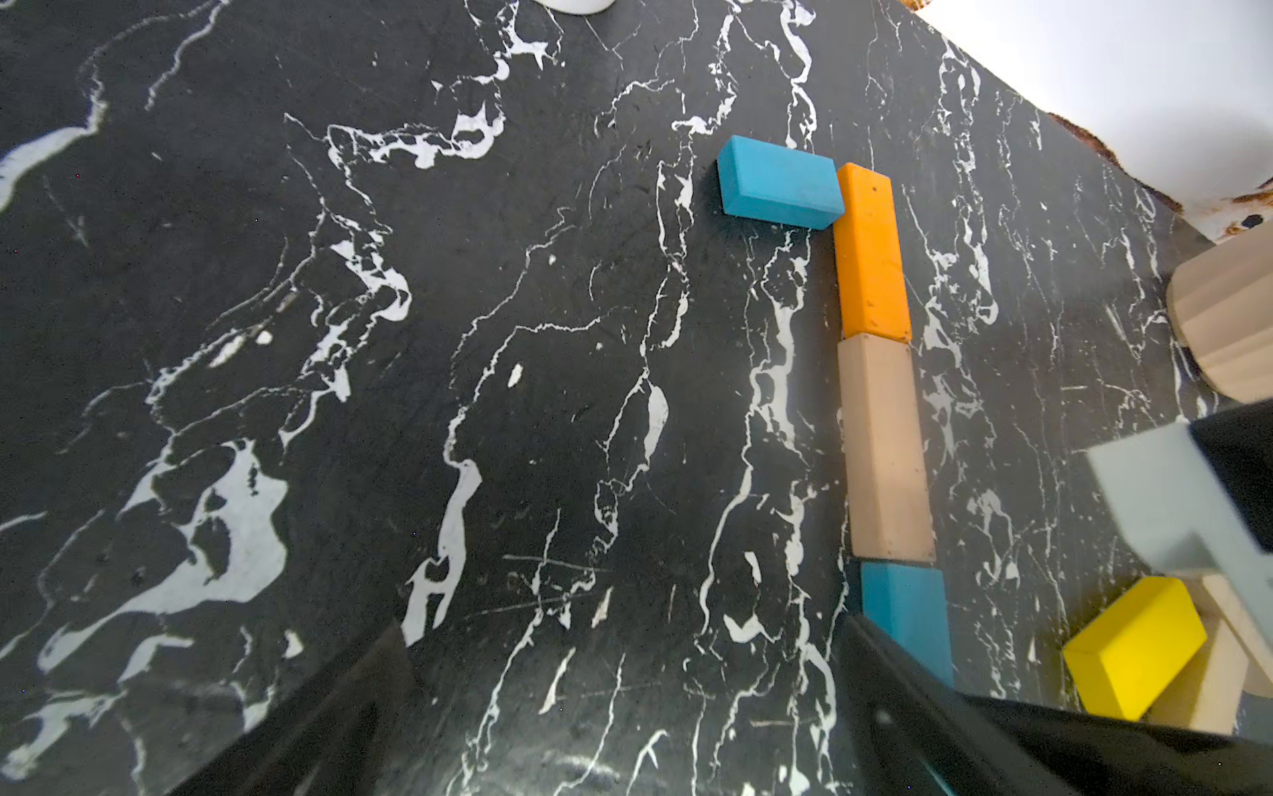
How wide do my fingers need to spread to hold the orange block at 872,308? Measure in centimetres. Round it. roughly 3 cm
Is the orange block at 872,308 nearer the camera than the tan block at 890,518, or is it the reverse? the tan block
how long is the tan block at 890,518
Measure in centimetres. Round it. roughly 9 cm
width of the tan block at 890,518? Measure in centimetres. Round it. roughly 3 cm
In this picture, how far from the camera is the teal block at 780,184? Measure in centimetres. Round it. roughly 20 cm
